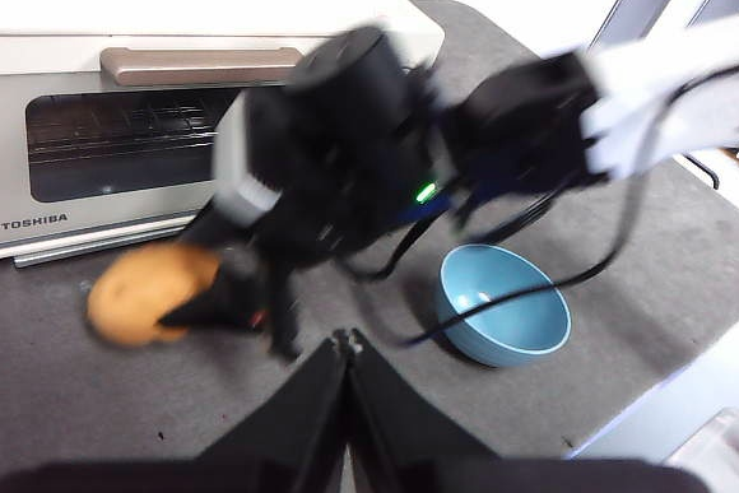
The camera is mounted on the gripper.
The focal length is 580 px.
finger-to-blue bowl @ 524,329 gap:
43 cm
